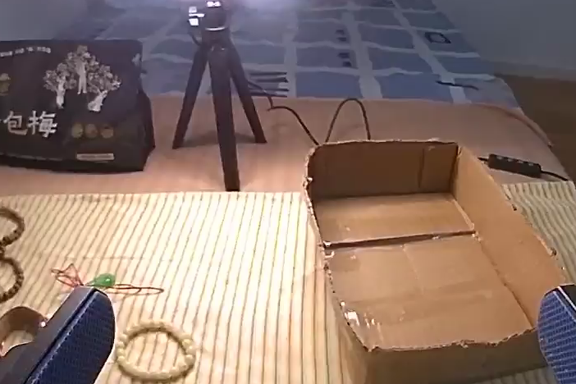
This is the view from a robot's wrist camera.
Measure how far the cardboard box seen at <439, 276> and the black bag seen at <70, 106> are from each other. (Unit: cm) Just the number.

44.7

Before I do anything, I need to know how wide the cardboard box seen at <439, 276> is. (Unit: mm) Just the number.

184

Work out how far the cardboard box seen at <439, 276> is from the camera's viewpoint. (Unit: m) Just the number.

0.430

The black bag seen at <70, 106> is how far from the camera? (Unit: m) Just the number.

0.540

